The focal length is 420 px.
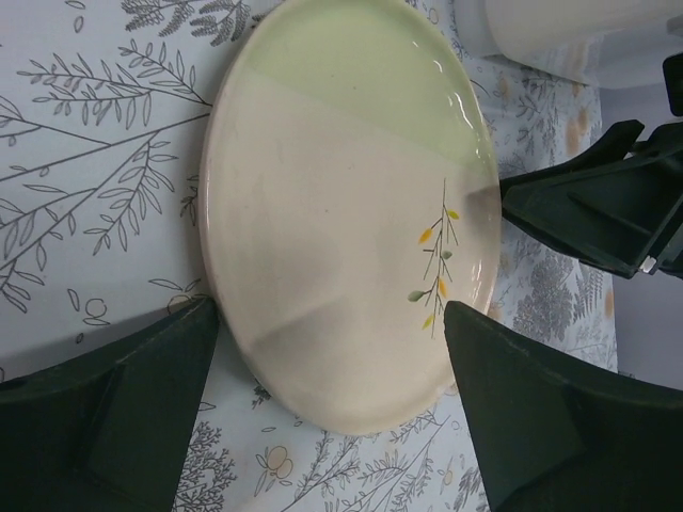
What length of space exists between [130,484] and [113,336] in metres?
0.06

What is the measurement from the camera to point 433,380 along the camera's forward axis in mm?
240

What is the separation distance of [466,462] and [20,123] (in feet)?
1.00

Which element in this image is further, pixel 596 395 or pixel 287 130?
pixel 287 130

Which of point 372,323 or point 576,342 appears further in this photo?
point 576,342

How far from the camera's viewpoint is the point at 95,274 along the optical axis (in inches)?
4.99

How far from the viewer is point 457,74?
24.4 centimetres

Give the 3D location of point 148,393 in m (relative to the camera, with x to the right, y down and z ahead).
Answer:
(-0.043, 0.031, 0.097)

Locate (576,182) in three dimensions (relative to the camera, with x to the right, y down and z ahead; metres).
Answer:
(0.143, -0.045, 0.243)

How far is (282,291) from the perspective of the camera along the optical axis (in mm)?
169

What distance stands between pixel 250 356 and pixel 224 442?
0.04 m

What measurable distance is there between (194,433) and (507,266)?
0.853 ft

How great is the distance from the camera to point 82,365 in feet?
0.28

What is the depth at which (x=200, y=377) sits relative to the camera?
0.439 feet

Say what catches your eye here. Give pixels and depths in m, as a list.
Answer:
- plate (342, 192): 0.190 m

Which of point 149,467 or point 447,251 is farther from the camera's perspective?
point 447,251

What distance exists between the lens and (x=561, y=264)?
40.8cm

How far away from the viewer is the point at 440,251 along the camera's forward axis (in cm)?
24.3
